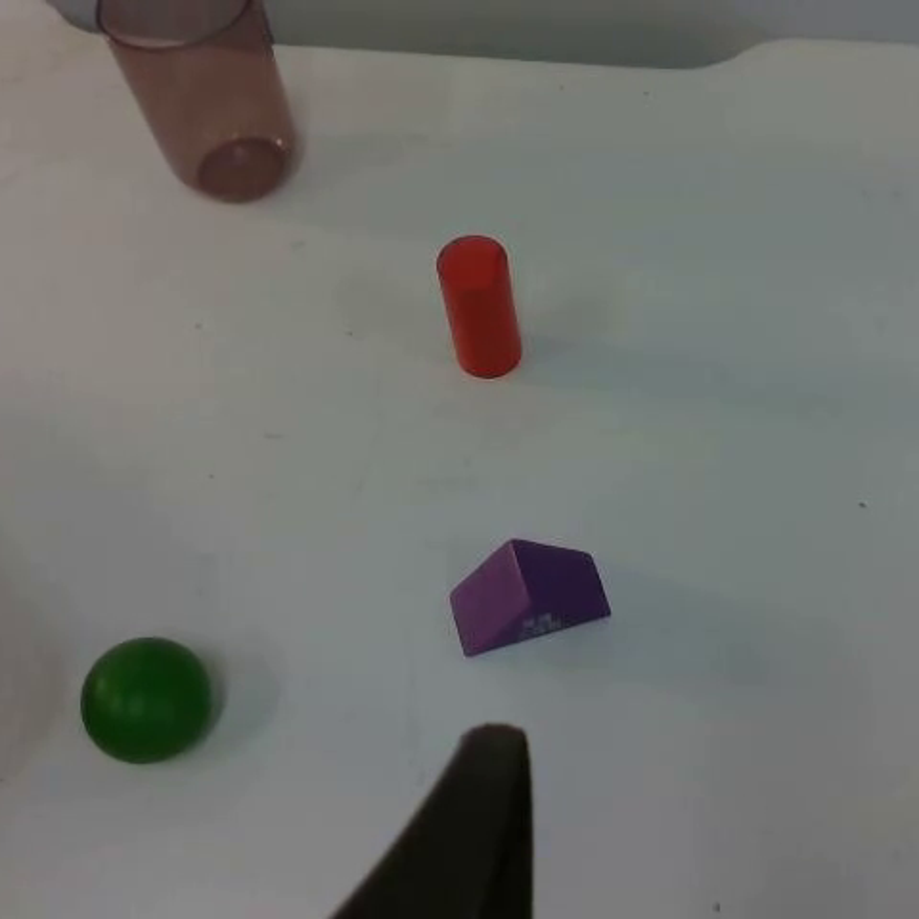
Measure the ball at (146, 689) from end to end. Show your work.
Real size ≈ 4.3 cm
Edge pixels: (146, 638), (146, 762)
Size in pixels = 762 - 638 = 124 px
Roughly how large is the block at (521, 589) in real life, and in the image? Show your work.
Real size ≈ 5.8 cm
Edge pixels: (453, 609), (597, 568)
Size in pixels = sqrt((597 - 453)^2 + (609 - 568)^2) = 150 px
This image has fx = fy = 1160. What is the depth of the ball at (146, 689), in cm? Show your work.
Distance = focal length * real size / size in pixels = 1160 * 4.3 / 124 = 40.2 cm
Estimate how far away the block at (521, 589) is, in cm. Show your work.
Distance = focal length * real size / size in pixels = 1160 * 5.8 / 150 = 44.9 cm
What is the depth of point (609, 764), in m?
0.420
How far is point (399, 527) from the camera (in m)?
0.479
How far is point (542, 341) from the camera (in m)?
0.528
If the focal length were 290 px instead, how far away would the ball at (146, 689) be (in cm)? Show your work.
Distance = focal length * real size / size in pixels = 290 * 4.3 / 124 = 10.1 cm
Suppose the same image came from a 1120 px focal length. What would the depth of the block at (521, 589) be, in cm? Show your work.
Distance = focal length * real size / size in pixels = 1120 * 5.8 / 150 = 43.3 cm
